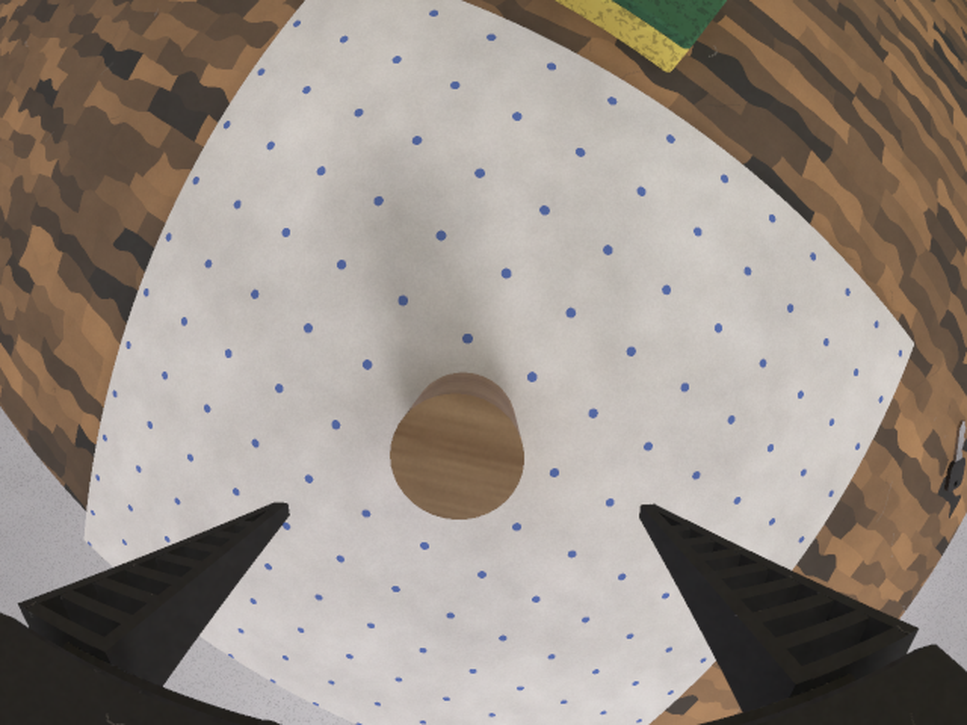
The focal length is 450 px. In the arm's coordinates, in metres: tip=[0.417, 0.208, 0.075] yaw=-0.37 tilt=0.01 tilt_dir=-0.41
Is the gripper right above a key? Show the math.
Key: at (957, 462)
Spot straight below the gripper: (463, 484)
Error right in the picture ≈ 0.277 m
Error up in the picture ≈ -0.019 m (as if seen from straight overhead; perspective puts the point's pixel above the landing spot)
Picture right, in the arm's axes = (cos(yaw), sin(yaw)) = (cos(-0.37), sin(-0.37)) = (0.932, -0.362)
Picture up, in the arm's axes = (-sin(yaw), cos(yaw)) = (0.362, 0.932)
Move = error right × picture right + error up × picture up = 0.277 × (0.932, -0.362) + (-0.019) × (0.362, 0.932) = (0.251, -0.118) m
Goal = tip + move = (0.417, 0.208) + (0.251, -0.118) = (0.668, 0.090) m
Distance to move = √(0.251² + (-0.118)²) = 0.277 m
Lined up (within 0.02 m)? 0.277 ≥ 0.02, so no
